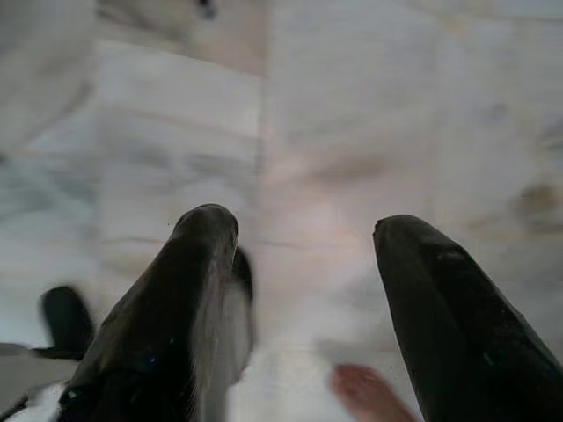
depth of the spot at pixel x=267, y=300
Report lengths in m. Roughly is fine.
about 0.65m
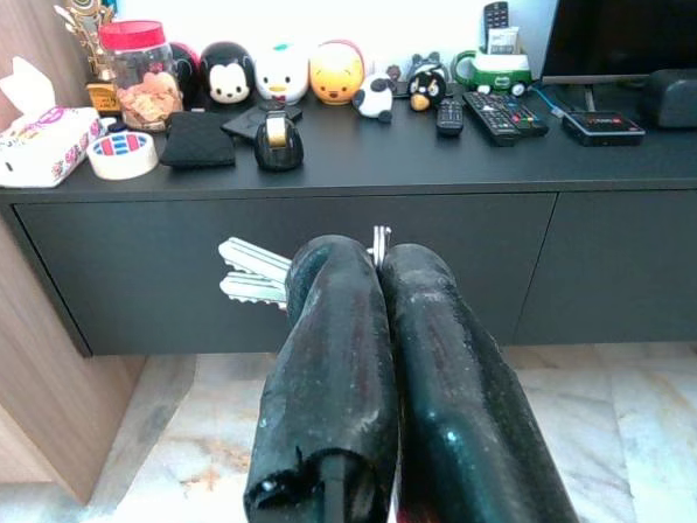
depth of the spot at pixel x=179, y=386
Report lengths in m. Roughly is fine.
about 1.09m
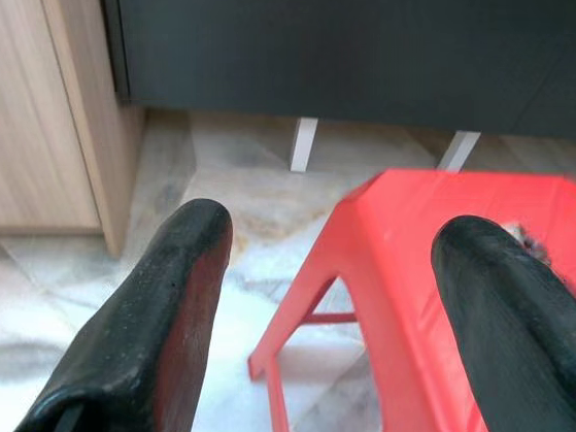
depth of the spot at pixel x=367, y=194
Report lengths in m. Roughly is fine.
about 0.35m
